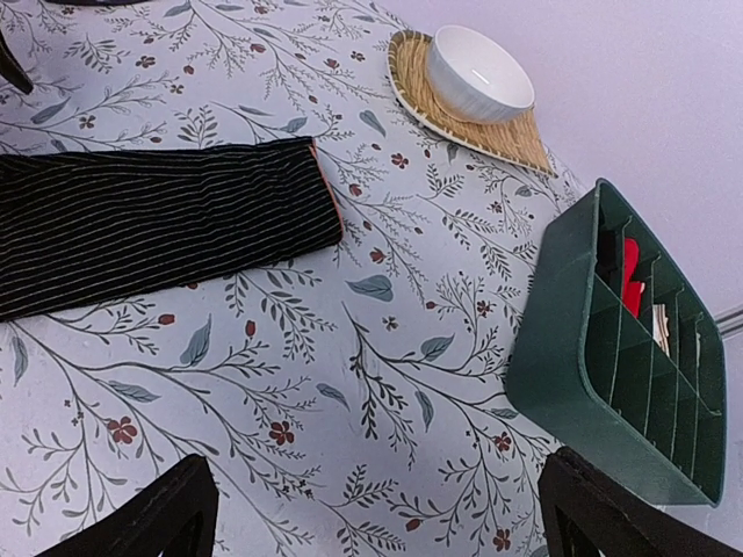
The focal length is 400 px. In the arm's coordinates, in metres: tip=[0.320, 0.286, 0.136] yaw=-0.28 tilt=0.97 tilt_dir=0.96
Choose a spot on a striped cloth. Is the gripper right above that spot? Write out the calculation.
Striped cloth: at (99, 226)
Spot straight below the gripper: (279, 464)
Gap right in the image ≈ -0.123 m
Gap up in the image ≈ 0.119 m
Image right, in the arm's axes = (cos(yaw), sin(yaw)) = (cos(-0.28), sin(-0.28)) = (0.961, -0.276)
Image up, in the arm's axes = (-sin(yaw), cos(yaw)) = (0.276, 0.961)
Move = gap right · image right + gap up · image up = -0.123 · (0.961, -0.276) + 0.119 · (0.276, 0.961) = (-0.085, 0.148) m
Goal = tip + move = (0.320, 0.286) + (-0.085, 0.148) = (0.235, 0.434) m
Length of the move = √((-0.085)² + 0.148²) = 0.171 m
Lined up (within 0.02 m)? 0.171 ≥ 0.02, so no
